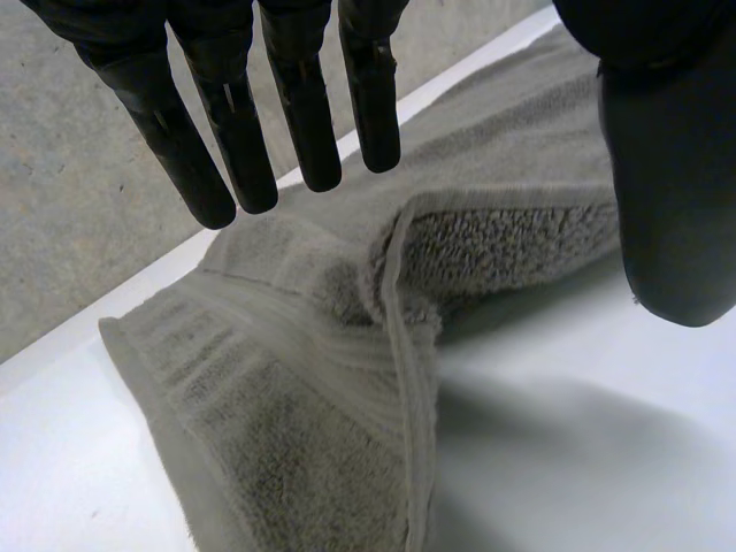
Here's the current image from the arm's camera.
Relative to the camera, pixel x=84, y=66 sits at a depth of 53.1 centimetres.
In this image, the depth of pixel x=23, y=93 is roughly 50.5 centimetres.
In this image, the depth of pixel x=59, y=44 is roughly 51.5 centimetres.
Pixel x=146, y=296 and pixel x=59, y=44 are 30.8 centimetres apart.
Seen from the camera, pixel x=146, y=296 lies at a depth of 51.1 centimetres.
